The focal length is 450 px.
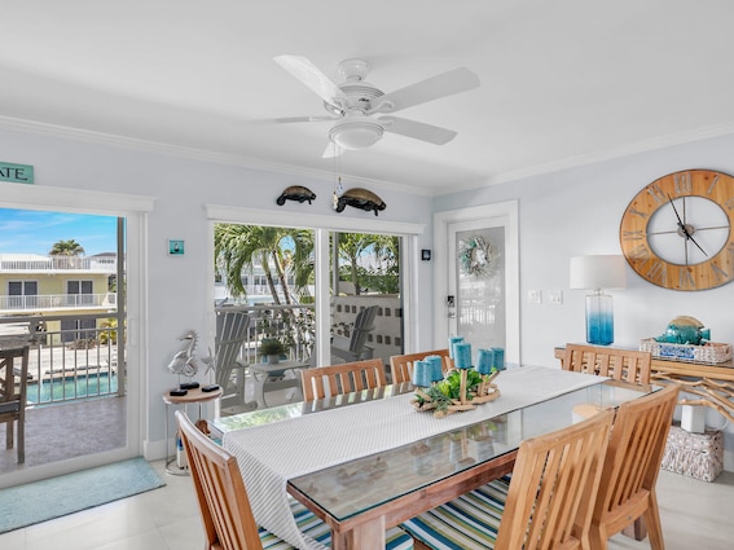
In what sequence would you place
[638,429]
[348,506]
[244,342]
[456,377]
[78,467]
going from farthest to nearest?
[244,342] > [78,467] > [456,377] > [638,429] > [348,506]

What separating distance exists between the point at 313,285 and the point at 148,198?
1638 mm

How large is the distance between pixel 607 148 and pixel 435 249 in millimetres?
1946

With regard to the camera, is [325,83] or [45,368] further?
[45,368]

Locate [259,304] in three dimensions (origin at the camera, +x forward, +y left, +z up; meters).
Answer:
(3.98, 0.95, -0.26)

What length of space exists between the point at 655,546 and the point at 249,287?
315 centimetres

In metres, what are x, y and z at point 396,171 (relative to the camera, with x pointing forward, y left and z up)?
(4.19, -0.27, 0.95)

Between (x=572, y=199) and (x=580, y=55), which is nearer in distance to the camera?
(x=580, y=55)

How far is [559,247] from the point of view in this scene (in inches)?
156

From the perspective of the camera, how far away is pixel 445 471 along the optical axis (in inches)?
54.0

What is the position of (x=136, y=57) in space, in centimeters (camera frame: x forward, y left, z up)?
(200, 103, 97)

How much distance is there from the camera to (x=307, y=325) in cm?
425

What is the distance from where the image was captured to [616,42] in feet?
6.49

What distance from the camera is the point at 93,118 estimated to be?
2.72m

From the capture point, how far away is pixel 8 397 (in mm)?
2918

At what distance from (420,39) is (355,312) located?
9.88 feet

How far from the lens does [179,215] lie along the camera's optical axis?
337cm

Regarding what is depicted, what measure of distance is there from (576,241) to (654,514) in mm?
2414

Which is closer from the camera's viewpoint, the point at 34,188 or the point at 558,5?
the point at 558,5

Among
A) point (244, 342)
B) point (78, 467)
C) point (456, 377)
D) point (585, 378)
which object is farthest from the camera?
point (244, 342)

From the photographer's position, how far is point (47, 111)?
2611 mm

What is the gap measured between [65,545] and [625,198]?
422cm

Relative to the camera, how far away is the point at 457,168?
413 centimetres
